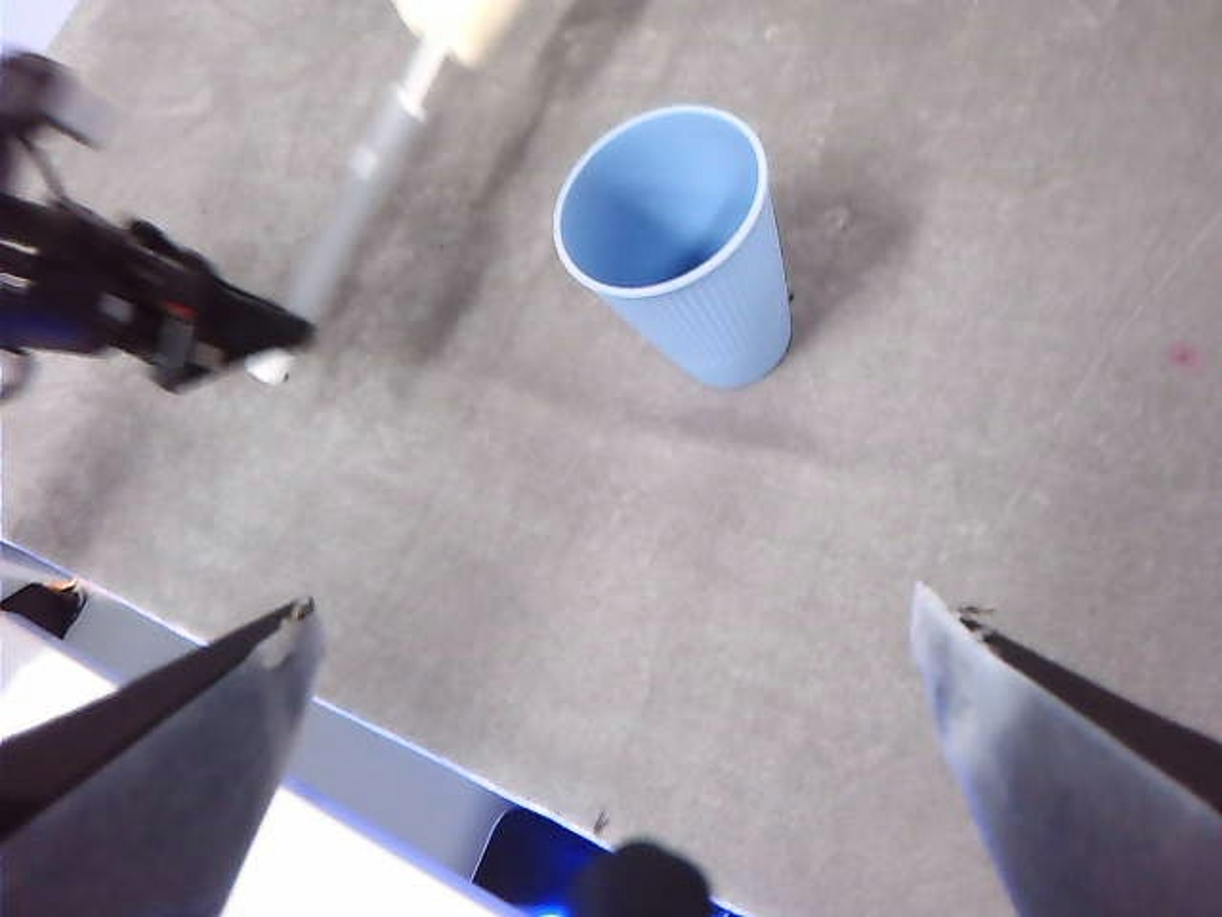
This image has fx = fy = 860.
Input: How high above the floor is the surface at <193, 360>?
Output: About 103 millimeters
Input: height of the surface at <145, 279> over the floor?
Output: About 137 millimeters
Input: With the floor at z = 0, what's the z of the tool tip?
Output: About 225 millimeters
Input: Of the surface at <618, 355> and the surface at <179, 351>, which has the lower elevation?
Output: The surface at <618, 355>
